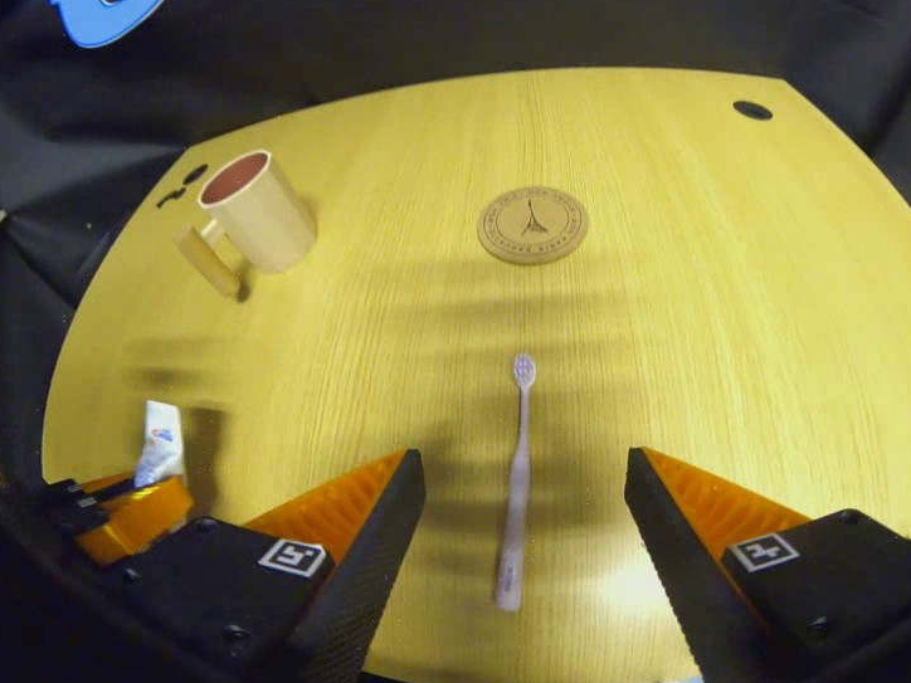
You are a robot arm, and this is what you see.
Q: Find the depth of the round coaster at (535, 218).
A: Close to 34.1cm.
Q: Width across the round coaster at (535, 218), please.
A: It measures about 9.3cm.
Q: Which one is deeper in the image, the cup at (249, 201) or the toothbrush at (512, 554)?
A: My answer is the cup.
